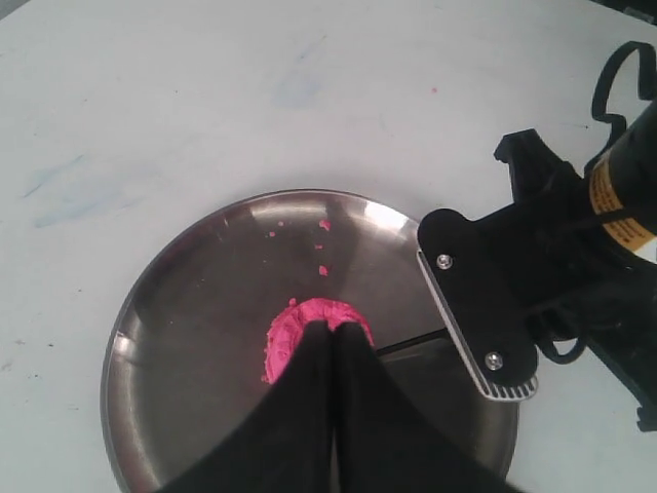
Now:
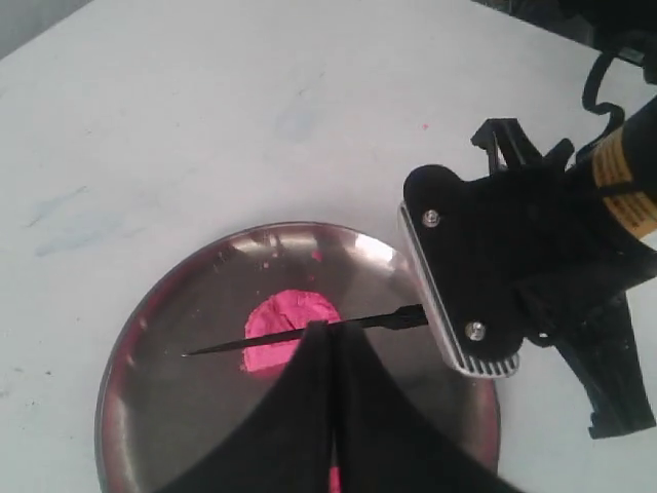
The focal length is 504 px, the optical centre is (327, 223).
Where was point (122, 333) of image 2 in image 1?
[126, 303]
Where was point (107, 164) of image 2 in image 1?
[104, 132]
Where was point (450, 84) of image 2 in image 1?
[458, 47]
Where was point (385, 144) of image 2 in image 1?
[392, 109]
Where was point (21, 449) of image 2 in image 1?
[24, 423]
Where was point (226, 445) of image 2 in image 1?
on the gripper
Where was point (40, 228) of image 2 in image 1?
[37, 198]
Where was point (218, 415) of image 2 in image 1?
[227, 386]
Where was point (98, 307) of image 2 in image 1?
[99, 278]
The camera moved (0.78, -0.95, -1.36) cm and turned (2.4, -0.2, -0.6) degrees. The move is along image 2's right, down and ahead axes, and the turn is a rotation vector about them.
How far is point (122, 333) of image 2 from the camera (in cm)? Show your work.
In image 1: (126, 303)
Lens distortion: small
With the camera's turn undone = (126, 303) rotated by (-2.4, 0.2, 0.6) degrees = (126, 323)
Disparity in y = 323 - 333 = -10 px
Pixels from centre = 323 - 223 = 100 px
Depth = (focal length × move down - pixels from centre × move ahead) / disparity = (504 × (-0.95) - 100 × (-1.36)) / (-10) = (-478.8 - (-136)) / (-10) = -342.8 / (-10) = 34.3 cm
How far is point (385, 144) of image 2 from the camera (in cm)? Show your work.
In image 1: (392, 109)
Lens distortion: small
With the camera's turn undone = (392, 109) rotated by (-2.4, 0.2, 0.6) degrees = (394, 132)
Disparity in y = 132 - 144 = -12 px
Pixels from centre = 132 - 223 = -91 px
Depth = (focal length × move down - pixels from centre × move ahead) / disparity = (504 × (-0.95) - (-91) × (-1.36)) / (-12) = (-478.8 - 123.76) / (-12) = -602.56 / (-12) = 50.2 cm
